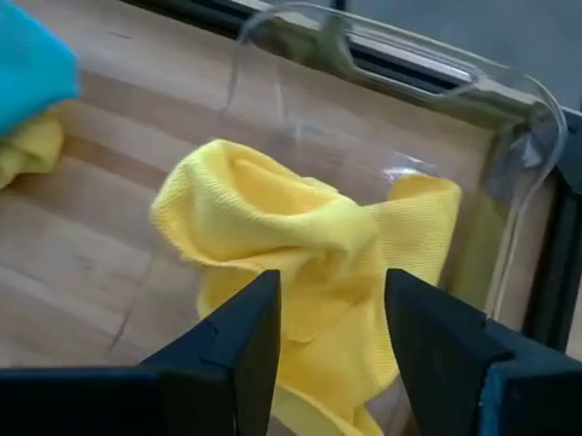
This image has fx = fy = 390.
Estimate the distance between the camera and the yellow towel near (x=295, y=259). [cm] 18.9
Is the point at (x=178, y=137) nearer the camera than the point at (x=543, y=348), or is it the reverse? point at (x=543, y=348)
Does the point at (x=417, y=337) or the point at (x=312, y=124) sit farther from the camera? point at (x=312, y=124)
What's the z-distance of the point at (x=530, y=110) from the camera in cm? 28.7
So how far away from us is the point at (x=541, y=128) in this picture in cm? 27.9
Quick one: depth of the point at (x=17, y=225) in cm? 28.7
